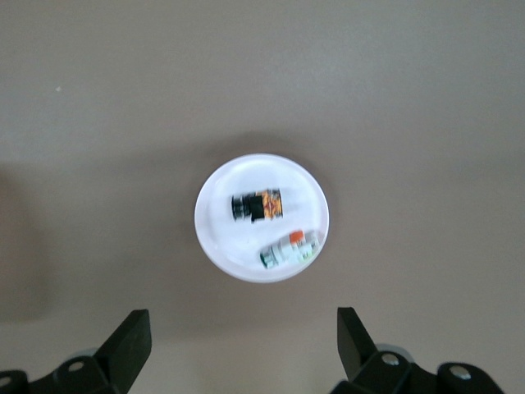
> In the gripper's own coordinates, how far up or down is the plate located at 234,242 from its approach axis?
down: 0.039 meters
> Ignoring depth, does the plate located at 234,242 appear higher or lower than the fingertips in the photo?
higher
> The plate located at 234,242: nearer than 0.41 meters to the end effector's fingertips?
yes
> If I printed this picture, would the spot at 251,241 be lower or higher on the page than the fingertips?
higher
